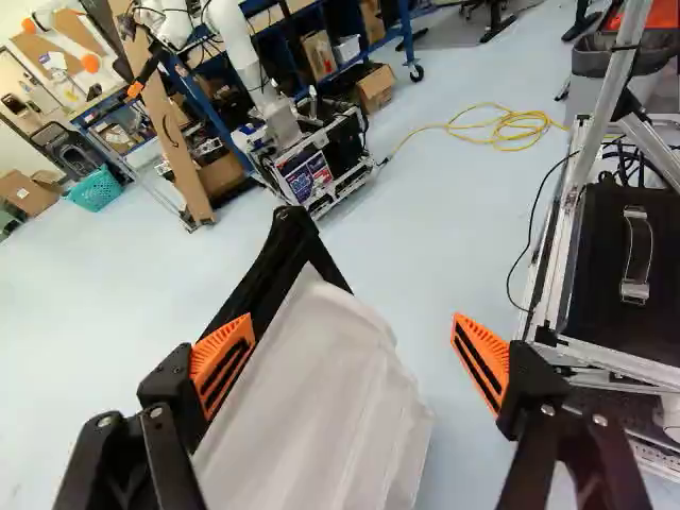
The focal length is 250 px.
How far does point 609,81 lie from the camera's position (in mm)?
293

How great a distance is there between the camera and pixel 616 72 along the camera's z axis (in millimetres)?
280

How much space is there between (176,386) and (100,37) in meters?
4.913

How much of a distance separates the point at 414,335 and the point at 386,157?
4.110ft

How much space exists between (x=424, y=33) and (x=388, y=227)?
336.1 cm

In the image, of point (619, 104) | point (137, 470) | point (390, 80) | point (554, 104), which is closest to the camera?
point (137, 470)

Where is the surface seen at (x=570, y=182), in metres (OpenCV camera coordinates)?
(0.361, -0.138, 0.410)

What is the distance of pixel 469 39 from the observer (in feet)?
8.387

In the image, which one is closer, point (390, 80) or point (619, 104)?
point (619, 104)

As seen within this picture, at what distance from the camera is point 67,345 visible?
5.105 ft

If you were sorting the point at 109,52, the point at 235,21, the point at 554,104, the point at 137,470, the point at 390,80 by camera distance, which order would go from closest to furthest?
the point at 137,470, the point at 235,21, the point at 554,104, the point at 390,80, the point at 109,52

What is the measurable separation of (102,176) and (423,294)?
3846mm

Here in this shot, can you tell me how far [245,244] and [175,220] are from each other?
101.5 cm

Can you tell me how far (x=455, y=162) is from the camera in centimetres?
147.5

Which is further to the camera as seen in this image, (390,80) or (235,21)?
(390,80)

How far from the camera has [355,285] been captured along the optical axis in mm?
1175

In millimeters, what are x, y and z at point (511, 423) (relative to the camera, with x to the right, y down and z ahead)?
(73, 72, 114)

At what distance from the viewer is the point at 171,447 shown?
91 millimetres

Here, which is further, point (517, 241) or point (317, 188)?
point (317, 188)

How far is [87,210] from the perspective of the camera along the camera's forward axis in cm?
313.1

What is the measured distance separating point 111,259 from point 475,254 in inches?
107.60

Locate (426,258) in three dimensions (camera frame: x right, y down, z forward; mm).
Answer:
(341, -32, 1135)

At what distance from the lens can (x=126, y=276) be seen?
183.6 centimetres
